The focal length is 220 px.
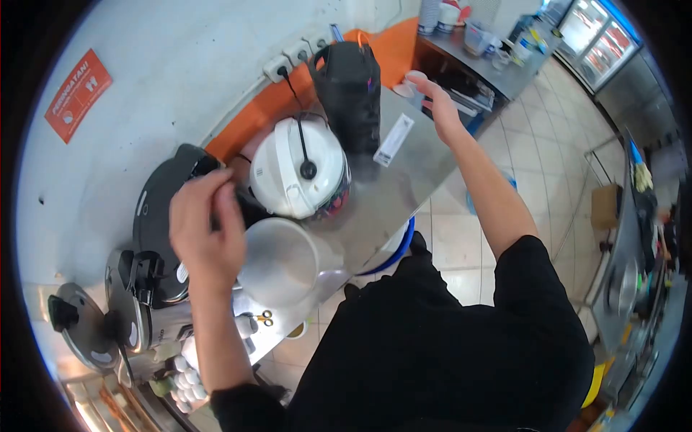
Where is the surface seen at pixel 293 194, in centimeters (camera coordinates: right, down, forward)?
(-14.3, -6.9, 47.9)

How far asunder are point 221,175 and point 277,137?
344 mm

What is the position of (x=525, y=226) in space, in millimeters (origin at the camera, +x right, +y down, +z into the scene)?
(286, 3, 298)

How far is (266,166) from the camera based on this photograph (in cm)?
51.1

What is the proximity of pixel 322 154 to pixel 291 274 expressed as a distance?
323mm

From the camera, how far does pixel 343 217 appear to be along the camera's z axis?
0.924 m

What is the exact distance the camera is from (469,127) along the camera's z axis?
49.55 inches

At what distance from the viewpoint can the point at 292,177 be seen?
47.5 cm

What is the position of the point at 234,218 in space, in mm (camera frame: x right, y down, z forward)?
(-127, -7, 204)

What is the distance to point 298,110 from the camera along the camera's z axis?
2.585ft

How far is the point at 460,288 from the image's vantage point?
148.0 centimetres

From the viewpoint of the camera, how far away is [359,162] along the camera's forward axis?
0.874 meters

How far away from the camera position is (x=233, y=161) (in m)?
0.772

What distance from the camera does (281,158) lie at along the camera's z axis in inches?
18.74

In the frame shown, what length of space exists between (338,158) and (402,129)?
35.2cm
